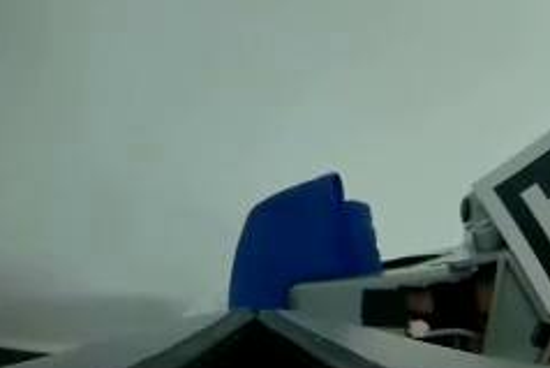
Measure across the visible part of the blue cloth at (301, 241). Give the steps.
Real span ≈ 10.3 cm
Edges: (232, 268), (370, 216)
Apparent span = √((370 - 232)² + (268 - 216)²) = 147 px
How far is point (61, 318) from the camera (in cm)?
54.9
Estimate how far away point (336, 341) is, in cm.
8.4
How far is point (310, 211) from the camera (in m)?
0.230
